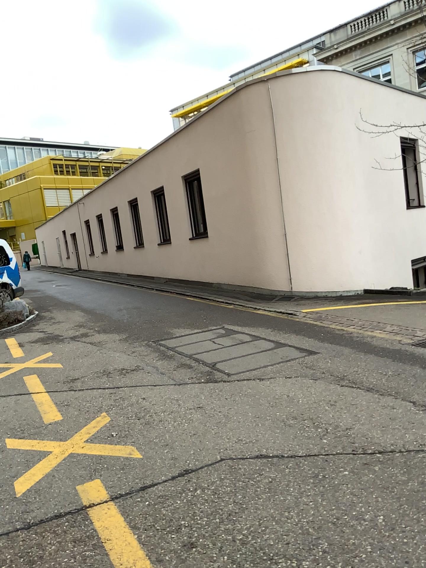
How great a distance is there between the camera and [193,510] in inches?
97.5

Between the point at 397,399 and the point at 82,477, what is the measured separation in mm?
2401

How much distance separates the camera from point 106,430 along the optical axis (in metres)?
3.56

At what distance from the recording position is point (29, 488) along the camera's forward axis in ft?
9.29

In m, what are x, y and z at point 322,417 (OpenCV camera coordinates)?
(0.82, 1.04, 3.51)

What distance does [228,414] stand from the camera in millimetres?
3725

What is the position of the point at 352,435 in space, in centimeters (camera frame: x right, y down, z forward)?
(95, 106, 318)

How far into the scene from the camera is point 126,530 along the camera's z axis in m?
2.35

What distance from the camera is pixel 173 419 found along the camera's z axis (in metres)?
3.72

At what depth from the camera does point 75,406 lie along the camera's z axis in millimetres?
4184

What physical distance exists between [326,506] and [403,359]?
8.51 ft

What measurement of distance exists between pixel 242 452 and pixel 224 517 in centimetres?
69

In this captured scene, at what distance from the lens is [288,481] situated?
267 cm

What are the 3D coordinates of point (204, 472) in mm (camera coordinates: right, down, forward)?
(-48, 1179, 2850)

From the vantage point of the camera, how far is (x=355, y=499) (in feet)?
8.04
